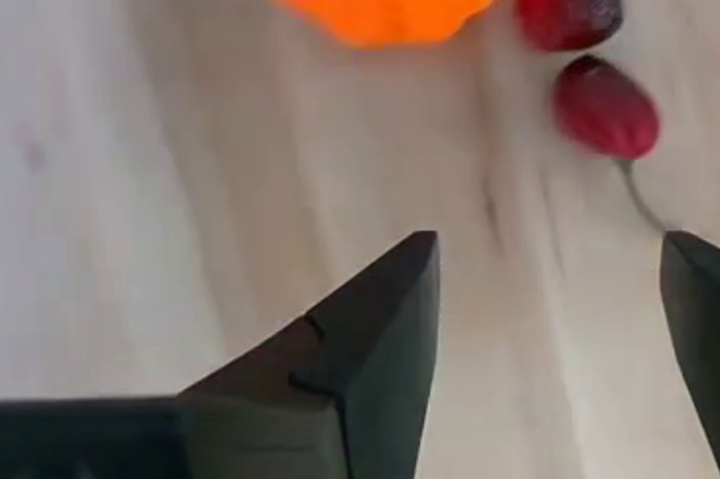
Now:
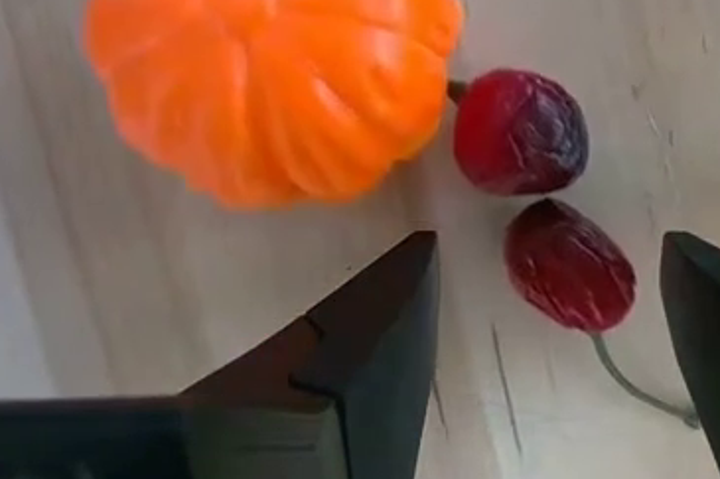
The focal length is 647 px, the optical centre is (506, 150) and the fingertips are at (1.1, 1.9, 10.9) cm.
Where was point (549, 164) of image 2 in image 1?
[591, 20]
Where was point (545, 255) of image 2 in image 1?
[586, 98]
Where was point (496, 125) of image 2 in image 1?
out of view
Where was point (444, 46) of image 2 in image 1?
out of view
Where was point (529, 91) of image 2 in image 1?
out of view
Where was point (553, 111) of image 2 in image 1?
out of view
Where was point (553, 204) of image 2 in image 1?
[591, 58]
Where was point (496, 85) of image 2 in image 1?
out of view
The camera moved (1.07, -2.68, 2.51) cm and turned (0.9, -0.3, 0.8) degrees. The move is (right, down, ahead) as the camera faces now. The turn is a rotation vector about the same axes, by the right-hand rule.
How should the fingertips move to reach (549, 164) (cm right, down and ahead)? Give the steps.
In image 1: (591, 20)
Lens distortion: small
Corrected for the turn = (591, 20) rotated by (-0.9, 0.3, -0.8) degrees = (592, 29)
Parallax in y = 29 − 164 = -135 px
Pixels from centre = 29 − 150 = -121 px
Depth = (focal length × move down − pixels from centre × move ahead) / parallax = (647 × (-2.68) − (-121) × 2.51) / (-135) = (-1733.96 − (-303.71)) / (-135) = -1430.25 / (-135) = 10.6 cm
Right of the camera = (x − centre x) × depth / focal length = (549 − 506) × 10.6 / 647 = 0.7 cm
Down from the camera = (y − centre y) × depth / focal length = (164 − 150) × 10.6 / 647 = 0.2 cm
Offset = (right, down, depth) − fingertips = (0.7, 0.2, 10.6) − (1.1, 1.9, 10.9) = (-0.4, -1.7, -0.3) cm
Between the fingers? maybe
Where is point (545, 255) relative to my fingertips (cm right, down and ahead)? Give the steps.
In image 1: (586, 98)
Lens distortion: small
Corrected for the turn = (586, 98) rotated by (-0.9, 0.3, -0.8) degrees = (589, 107)
Parallax in y = 107 − 255 = -148 px
Pixels from centre = 107 − 150 = -43 px
Depth = (focal length × move down − pixels from centre × move ahead) / parallax = (647 × (-2.68) − (-43) × 2.51) / (-148) = (-1733.96 − (-107.93)) / (-148) = -1626.03 / (-148) = 11.0 cm
Right of the camera = (x − centre x) × depth / focal length = (545 − 506) × 11.0 / 647 = 0.7 cm
Down from the camera = (y − centre y) × depth / focal length = (255 − 150) × 11.0 / 647 = 1.8 cm
Offset = (right, down, depth) − fingertips = (0.7, 1.8, 11.0) − (1.1, 1.9, 10.9) = (-0.4, -0.1, 0.1) cm
Between the fingers? yes
